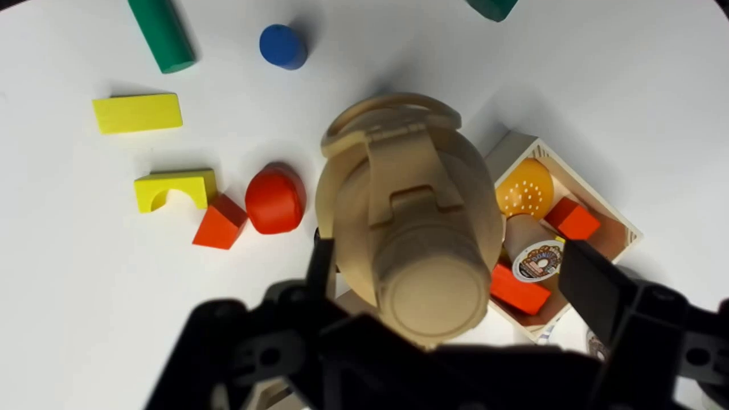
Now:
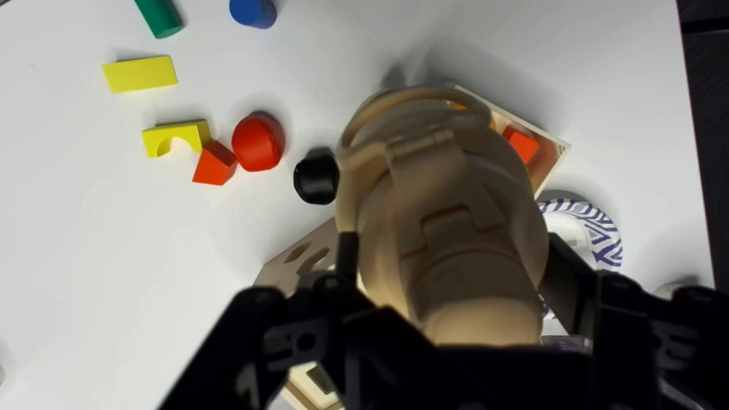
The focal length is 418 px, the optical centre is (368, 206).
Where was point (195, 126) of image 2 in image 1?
[201, 178]
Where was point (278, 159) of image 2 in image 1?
[299, 220]
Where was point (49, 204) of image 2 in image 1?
[9, 261]
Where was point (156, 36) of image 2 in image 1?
[162, 71]
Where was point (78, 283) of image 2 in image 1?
[35, 358]
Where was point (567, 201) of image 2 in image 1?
hidden
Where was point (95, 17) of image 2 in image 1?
[90, 46]
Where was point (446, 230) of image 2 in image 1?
moved
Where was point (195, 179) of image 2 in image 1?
[195, 241]
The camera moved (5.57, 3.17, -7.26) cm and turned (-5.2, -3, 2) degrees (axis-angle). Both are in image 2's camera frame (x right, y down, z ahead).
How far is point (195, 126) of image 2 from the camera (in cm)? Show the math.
In image 1: (201, 178)
Lens distortion: small
Corrected for the turn = (201, 178) rotated by (5.2, 3, -2) degrees = (223, 146)
Disparity in x = 223 − 195 = 28 px
Pixels from centre = 223 − 368 = -145 px
Depth = (focal length × move right − pixels from centre × move ahead) ÷ disparity = (418 × 5.57 − (-145) × (-7.26)) ÷ 28 = (2328.26 − 1052.7) ÷ 28 = 1275.56 ÷ 28 = 45.6 cm
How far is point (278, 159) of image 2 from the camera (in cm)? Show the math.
In image 1: (299, 220)
Lens distortion: small
Corrected for the turn = (299, 220) rotated by (5.2, 3, -2) degrees = (321, 184)
Disparity in x = 321 − 278 = 43 px
Pixels from centre = 321 − 368 = -47 px
Depth = (focal length × move right − pixels from centre × move ahead) ÷ disparity = (418 × 5.57 − (-47) × (-7.26)) ÷ 43 = (2328.26 − 341.22) ÷ 43 = 1987.04 ÷ 43 = 46.2 cm
